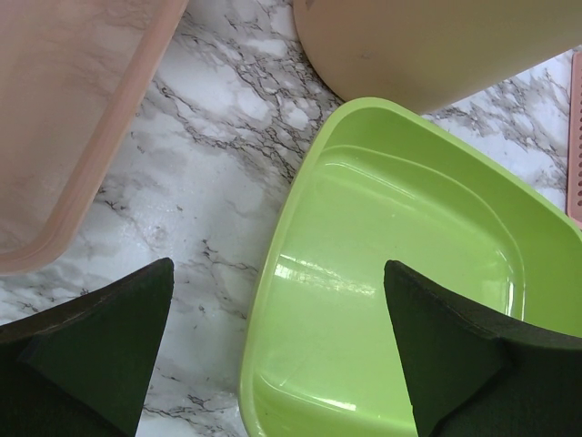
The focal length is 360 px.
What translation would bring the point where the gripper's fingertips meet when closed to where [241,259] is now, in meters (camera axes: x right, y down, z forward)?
(-0.038, 0.012, 0.151)

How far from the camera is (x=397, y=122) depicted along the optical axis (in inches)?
11.65

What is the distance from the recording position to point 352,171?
35.7 centimetres

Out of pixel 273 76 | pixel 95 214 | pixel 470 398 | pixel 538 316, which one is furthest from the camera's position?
pixel 538 316

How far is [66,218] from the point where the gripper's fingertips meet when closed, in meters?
0.096

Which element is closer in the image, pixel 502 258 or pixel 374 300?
pixel 374 300

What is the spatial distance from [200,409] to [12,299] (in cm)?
15.3

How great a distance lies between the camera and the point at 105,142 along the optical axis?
167 mm

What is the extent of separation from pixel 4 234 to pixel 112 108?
0.459ft

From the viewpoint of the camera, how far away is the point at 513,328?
7.8 centimetres

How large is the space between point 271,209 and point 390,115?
127 millimetres

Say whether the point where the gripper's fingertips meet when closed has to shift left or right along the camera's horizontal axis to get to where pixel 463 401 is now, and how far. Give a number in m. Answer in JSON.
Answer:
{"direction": "right", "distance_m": 0.045}

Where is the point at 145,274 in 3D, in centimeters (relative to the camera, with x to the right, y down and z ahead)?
(-5.2, 1.8, 12.5)

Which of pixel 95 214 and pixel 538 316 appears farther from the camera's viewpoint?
pixel 538 316

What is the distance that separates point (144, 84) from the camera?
0.178m

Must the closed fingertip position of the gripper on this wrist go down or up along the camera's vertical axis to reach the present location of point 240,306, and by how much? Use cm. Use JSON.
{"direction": "down", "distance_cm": 5.0}

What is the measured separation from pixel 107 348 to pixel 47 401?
0.076 feet

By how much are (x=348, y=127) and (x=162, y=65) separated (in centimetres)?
16.2

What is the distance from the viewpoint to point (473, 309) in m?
0.093

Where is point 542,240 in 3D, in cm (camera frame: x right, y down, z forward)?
(27.8, 2.0, 39.4)

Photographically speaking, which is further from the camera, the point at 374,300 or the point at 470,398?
the point at 374,300

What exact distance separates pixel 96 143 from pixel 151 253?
12.4 cm

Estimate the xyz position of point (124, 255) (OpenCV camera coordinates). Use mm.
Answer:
(-126, 24, 264)

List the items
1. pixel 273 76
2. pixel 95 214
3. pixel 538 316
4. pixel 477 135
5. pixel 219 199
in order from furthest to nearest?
pixel 477 135, pixel 538 316, pixel 273 76, pixel 219 199, pixel 95 214

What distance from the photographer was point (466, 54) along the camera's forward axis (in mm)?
249

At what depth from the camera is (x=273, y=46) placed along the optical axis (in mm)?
338

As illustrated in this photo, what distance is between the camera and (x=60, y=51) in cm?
26.2
